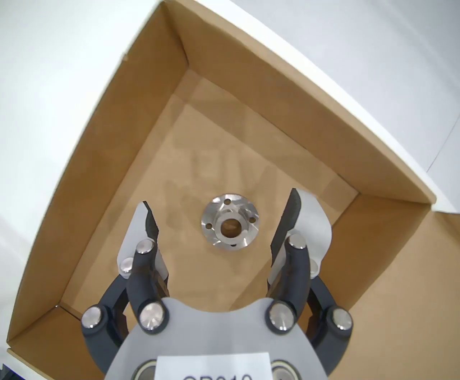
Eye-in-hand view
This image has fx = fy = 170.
Quick check: width of the round metal flange in m? A rough figure will do.
Around 0.05 m
Please report the distance between the lens and the round metal flange. Give it in m. A rough figure will do.
Around 0.17 m
